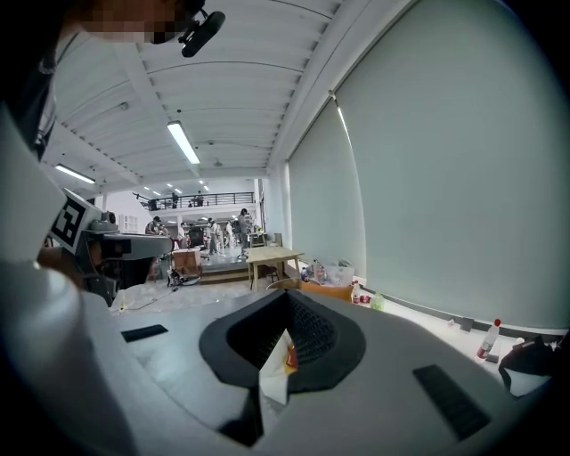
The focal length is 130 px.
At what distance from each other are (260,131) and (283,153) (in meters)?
0.633

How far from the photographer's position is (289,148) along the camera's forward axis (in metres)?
2.328

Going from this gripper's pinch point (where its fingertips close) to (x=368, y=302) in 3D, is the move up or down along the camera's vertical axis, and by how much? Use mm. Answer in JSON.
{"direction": "down", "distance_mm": 597}

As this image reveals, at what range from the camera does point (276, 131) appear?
2194mm

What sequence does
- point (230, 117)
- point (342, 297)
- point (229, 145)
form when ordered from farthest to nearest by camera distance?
point (229, 145) → point (230, 117) → point (342, 297)

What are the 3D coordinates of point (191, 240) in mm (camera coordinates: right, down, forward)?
(-3081, 507, 3866)

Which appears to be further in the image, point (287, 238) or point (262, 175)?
point (262, 175)

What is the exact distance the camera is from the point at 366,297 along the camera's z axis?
3.179 ft

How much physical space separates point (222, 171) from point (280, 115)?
2211mm

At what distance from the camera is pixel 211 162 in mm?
2901

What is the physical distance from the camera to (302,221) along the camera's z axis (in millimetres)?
2281

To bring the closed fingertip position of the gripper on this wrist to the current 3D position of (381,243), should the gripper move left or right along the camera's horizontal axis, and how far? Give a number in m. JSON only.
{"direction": "right", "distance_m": 0.735}

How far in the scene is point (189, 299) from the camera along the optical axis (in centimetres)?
189.0

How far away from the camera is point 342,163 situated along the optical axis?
1.263 metres

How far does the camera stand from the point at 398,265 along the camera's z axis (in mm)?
765

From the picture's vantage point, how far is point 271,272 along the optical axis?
212.3 cm

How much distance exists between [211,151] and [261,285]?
296.3cm

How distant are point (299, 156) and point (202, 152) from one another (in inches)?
80.82

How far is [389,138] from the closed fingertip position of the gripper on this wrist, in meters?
1.164

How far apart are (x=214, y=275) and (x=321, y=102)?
12.533 ft

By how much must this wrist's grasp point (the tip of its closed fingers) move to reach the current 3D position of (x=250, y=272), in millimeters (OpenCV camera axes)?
(-771, 1000, 2741)

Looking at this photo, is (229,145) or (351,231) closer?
(351,231)

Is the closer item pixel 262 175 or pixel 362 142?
pixel 362 142

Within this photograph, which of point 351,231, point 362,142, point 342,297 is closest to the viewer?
point 342,297

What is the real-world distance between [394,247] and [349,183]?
709 mm

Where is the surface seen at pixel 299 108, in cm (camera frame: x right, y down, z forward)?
(18.5, -156.7, 149.0)

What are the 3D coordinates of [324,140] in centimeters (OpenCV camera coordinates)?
(47.3, -103.1, 147.0)
